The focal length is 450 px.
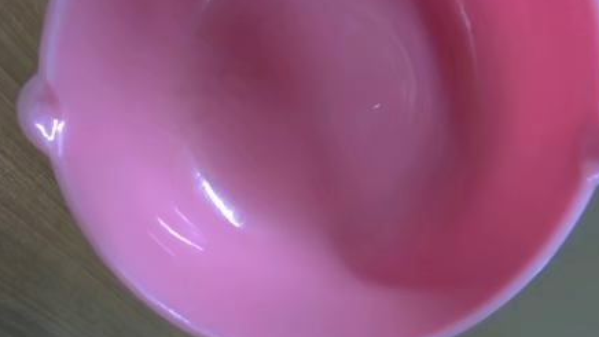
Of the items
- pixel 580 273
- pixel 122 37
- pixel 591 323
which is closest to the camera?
pixel 122 37

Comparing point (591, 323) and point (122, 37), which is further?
point (591, 323)

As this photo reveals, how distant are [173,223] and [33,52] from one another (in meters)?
0.308

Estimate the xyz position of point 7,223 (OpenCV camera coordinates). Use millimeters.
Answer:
(-198, 38, 300)

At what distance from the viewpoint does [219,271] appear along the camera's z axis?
0.088 meters

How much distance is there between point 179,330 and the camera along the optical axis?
43.8cm

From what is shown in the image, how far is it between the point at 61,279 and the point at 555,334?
0.544m

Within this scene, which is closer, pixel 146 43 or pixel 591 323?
pixel 146 43

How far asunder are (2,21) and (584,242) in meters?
0.514

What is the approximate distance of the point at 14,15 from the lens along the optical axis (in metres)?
0.320

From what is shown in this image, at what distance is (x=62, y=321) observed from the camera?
32.8cm

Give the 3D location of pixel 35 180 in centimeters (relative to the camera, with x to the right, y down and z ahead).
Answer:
(-19.0, 0.9, 32.0)

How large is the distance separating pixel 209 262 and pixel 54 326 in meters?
0.300

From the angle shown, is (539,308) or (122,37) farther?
(539,308)

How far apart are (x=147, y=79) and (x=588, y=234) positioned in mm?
440

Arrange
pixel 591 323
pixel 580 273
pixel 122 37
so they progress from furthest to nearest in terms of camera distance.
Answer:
pixel 591 323
pixel 580 273
pixel 122 37

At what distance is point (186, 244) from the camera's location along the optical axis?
0.089 meters

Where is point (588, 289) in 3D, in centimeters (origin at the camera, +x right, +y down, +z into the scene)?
(30.4, 12.7, 45.5)

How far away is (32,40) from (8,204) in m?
0.120

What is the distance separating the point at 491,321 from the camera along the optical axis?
21.51 inches

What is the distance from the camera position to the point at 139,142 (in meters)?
0.088

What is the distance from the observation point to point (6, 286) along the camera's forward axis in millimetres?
295

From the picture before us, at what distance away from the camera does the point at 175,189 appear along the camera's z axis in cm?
9.0
